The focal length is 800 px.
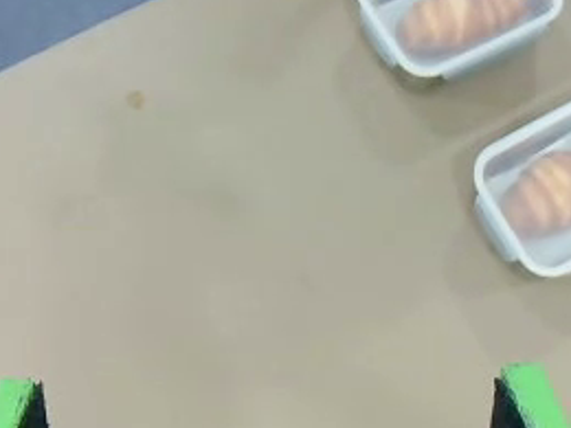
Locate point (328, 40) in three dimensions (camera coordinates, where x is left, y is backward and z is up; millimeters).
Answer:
(-44, -804, 178)

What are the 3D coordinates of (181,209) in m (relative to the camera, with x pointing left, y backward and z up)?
(0.099, -0.751, 0.004)

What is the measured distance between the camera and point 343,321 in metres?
0.722

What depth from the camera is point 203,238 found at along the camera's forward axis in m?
0.746

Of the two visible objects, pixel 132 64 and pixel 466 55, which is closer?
pixel 466 55

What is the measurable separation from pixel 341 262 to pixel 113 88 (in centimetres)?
28.8

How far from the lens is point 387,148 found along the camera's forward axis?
2.524 ft

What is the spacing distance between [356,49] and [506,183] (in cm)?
20.4

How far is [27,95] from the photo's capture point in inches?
31.12

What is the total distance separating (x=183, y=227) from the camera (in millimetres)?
747

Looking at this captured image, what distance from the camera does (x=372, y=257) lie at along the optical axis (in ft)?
2.422

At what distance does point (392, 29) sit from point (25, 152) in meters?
0.397

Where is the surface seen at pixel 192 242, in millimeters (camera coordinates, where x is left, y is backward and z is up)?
(87, -745, -27)

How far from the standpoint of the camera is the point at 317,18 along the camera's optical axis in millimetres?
811

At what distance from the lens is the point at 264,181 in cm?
76.1

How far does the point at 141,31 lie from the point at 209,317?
1.013 feet

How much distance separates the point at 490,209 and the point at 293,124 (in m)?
0.213

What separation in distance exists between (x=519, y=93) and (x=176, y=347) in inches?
16.65

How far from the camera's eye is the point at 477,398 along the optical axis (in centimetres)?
69.8
